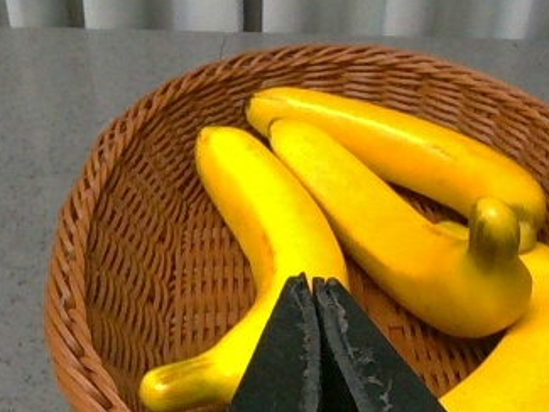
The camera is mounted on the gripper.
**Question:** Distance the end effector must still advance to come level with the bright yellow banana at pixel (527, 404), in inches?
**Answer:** 3.1 inches

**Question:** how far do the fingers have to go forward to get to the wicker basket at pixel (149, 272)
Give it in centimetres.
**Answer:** 17.3 centimetres

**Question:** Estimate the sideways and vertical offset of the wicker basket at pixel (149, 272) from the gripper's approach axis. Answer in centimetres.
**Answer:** 4.9 centimetres to the left, then 14.7 centimetres down

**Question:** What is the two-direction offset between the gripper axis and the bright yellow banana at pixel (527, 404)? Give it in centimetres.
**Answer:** 9.3 centimetres to the right, then 12.5 centimetres down

